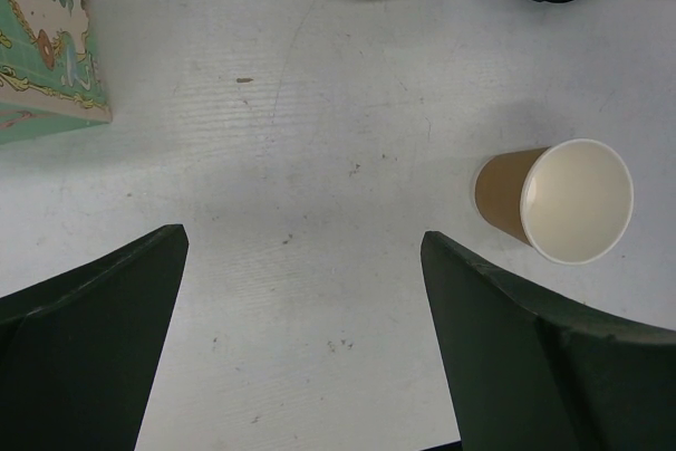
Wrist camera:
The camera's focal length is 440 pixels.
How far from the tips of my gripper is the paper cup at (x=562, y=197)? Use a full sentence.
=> Distance from the claw tips to the paper cup at (x=562, y=197) is estimated at 306 millimetres.
